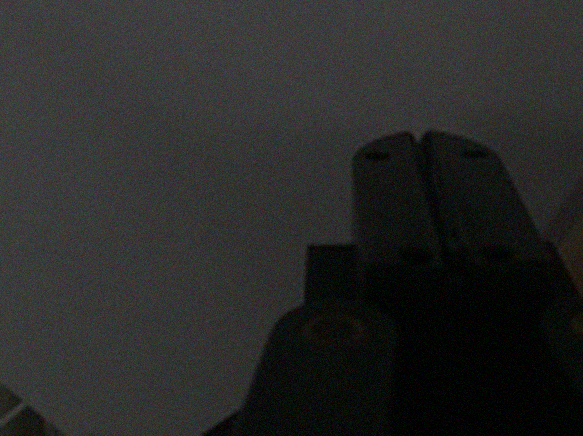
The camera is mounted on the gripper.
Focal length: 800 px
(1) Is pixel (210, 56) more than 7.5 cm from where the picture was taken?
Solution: Yes
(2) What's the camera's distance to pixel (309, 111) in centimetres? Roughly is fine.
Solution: 16
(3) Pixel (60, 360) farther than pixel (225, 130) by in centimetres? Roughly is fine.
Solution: 3
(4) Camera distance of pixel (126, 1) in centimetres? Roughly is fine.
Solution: 15
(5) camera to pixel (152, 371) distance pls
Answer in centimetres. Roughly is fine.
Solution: 19
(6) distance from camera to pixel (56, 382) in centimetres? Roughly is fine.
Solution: 19
